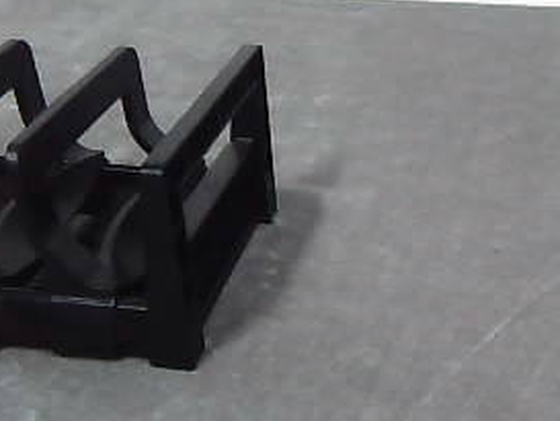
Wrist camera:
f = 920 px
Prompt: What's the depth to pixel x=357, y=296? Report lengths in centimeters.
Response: 36.4cm

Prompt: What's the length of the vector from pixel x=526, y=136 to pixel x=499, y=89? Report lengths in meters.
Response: 0.067m

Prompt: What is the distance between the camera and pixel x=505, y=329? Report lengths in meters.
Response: 0.338m

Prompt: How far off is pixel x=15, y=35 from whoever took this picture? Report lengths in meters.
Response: 0.651m

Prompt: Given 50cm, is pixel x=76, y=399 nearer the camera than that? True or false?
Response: true

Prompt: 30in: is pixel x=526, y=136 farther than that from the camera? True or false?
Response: false

